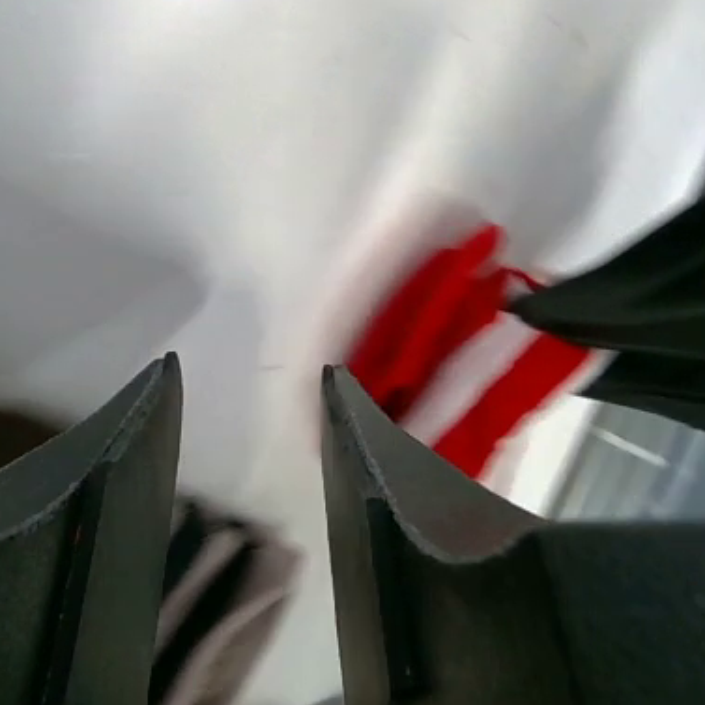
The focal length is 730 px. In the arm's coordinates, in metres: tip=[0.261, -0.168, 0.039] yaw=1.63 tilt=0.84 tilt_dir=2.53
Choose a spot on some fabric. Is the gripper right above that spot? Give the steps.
Fabric: pixel (455, 369)
Going straight down, the gripper lands at: (178, 335)
Error right in the picture ≈ 0.068 m
Error up in the picture ≈ -0.015 m
Picture right, in the arm's axes = (cos(yaw), sin(yaw)) = (cos(1.63), sin(1.63)) = (-0.059, 0.998)
Picture up, in the arm's axes = (-sin(yaw), cos(yaw)) = (-0.998, -0.059)
Move = error right × picture right + error up × picture up = 0.068 × (-0.059, 0.998) + (-0.015) × (-0.998, -0.059) = (0.011, 0.069) m
New position = tip + move = (0.261, -0.168) + (0.011, 0.069) = (0.272, -0.099) m
Length of the move = √(0.011² + 0.069²) = 0.070 m
Lined up (within 0.02 m)? 0.070 ≥ 0.02, so no
